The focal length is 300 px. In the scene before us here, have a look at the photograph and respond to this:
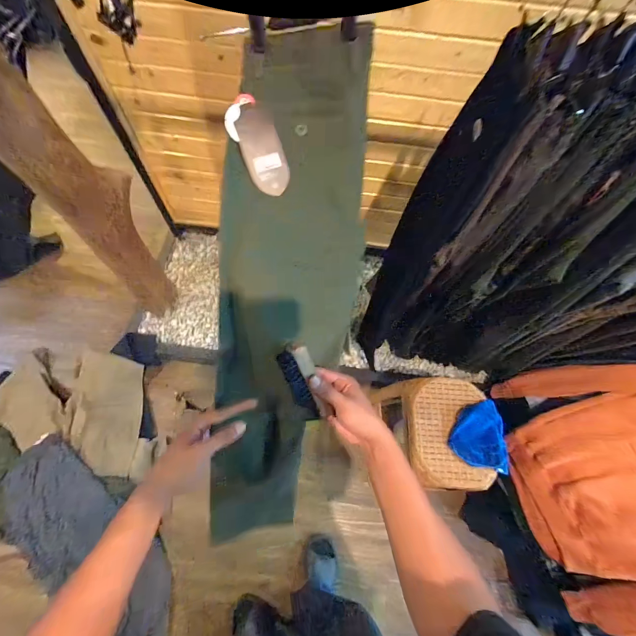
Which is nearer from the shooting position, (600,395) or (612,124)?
(612,124)

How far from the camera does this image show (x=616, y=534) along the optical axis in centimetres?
79.4

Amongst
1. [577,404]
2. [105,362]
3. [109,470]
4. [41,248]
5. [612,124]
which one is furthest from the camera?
[41,248]

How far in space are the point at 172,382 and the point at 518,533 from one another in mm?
1496

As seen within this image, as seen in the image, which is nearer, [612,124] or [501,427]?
[612,124]

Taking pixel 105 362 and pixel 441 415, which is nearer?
pixel 441 415

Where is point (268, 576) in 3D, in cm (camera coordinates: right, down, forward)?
(-18.0, 93.1, 109.2)

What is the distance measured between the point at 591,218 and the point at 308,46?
580 mm

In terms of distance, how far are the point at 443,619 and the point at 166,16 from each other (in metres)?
1.336

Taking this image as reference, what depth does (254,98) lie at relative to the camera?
1.566ft

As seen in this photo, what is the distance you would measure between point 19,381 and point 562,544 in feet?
6.586

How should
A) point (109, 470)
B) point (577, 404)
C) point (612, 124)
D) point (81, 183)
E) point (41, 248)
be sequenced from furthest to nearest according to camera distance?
1. point (41, 248)
2. point (109, 470)
3. point (577, 404)
4. point (81, 183)
5. point (612, 124)

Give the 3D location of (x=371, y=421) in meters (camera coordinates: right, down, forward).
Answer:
(0.075, 0.146, 0.428)

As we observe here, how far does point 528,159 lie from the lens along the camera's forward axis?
50.9cm

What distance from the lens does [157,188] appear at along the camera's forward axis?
1270mm

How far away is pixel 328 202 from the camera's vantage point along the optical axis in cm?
56.5

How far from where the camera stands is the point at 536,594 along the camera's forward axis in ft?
3.522

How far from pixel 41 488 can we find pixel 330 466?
39.04 inches

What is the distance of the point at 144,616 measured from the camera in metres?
1.058

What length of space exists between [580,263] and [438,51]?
2.123 feet

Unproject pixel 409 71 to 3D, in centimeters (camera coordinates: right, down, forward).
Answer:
(25.4, -68.7, 84.4)

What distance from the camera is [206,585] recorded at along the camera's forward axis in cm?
108.6

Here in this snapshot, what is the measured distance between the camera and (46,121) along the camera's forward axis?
2.265 ft
